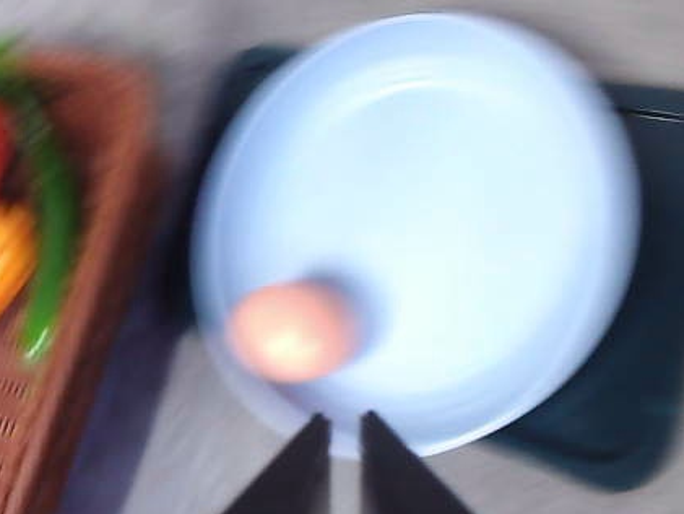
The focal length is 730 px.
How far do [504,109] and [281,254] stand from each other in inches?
5.05

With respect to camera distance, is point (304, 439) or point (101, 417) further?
point (101, 417)

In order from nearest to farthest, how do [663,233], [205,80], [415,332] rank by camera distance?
[663,233], [415,332], [205,80]

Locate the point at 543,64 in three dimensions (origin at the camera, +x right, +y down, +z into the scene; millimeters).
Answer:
(83, -79, 303)

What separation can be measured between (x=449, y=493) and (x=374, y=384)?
0.240 metres

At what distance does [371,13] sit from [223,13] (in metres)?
0.100

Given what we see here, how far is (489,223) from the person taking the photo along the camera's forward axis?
32.4 centimetres

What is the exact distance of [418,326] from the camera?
33.0cm

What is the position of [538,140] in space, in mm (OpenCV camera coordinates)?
(84, -50, 314)

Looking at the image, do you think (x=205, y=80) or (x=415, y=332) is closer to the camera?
(x=415, y=332)

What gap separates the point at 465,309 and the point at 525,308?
0.087 ft

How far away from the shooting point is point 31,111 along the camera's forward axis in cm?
42.0

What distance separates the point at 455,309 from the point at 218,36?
0.224 m

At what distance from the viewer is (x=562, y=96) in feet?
0.982

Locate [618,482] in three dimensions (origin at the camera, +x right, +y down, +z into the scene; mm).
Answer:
(106, 86, 283)

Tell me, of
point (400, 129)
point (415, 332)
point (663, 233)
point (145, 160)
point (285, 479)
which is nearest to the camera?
point (285, 479)

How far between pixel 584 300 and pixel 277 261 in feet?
0.502

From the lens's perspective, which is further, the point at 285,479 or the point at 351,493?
the point at 351,493

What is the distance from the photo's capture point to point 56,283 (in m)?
0.383

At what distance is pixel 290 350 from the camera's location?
0.313 meters

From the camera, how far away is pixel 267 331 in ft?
1.044

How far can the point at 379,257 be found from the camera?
0.346 meters

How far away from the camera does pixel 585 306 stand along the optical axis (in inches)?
11.08
